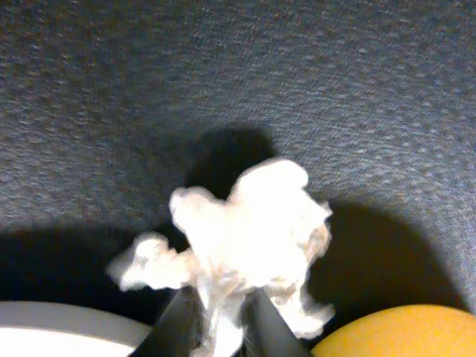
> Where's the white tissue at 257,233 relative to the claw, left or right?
Right
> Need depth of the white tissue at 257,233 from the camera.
9.4 centimeters
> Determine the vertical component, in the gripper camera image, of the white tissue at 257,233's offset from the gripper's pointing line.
Up: 1.7 centimeters
